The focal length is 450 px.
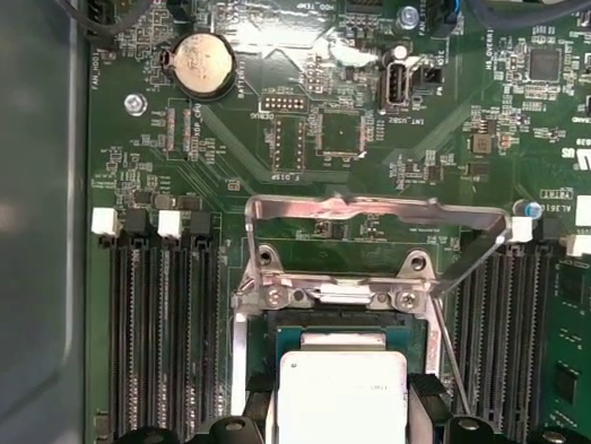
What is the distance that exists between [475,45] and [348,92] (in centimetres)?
5.0

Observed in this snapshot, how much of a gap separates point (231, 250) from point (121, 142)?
54mm

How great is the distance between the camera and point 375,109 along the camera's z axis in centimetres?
16.1

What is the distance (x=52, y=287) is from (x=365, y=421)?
110 millimetres

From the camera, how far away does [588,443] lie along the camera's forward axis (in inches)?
3.72

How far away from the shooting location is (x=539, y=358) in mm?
162

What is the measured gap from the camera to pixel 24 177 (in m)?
0.130

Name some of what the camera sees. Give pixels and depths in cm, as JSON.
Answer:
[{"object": "cpu", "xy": [344, 406], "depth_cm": 14.3}, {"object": "open socket", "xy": [341, 318], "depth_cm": 15.7}]

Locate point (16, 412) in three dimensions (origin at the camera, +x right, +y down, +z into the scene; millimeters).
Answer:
(-80, 55, 131)

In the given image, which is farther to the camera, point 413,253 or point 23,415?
point 413,253

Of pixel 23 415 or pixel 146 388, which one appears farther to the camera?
pixel 146 388

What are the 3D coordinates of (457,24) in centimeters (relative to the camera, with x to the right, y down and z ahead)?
(5.5, -6.8, 14.9)

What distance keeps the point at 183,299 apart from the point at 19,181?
0.064m

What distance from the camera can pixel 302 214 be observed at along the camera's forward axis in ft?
0.535

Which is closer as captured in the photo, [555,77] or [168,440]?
[168,440]

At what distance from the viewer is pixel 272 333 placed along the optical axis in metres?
0.158

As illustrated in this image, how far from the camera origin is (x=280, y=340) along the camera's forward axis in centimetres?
14.8

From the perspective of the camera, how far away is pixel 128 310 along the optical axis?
162 mm
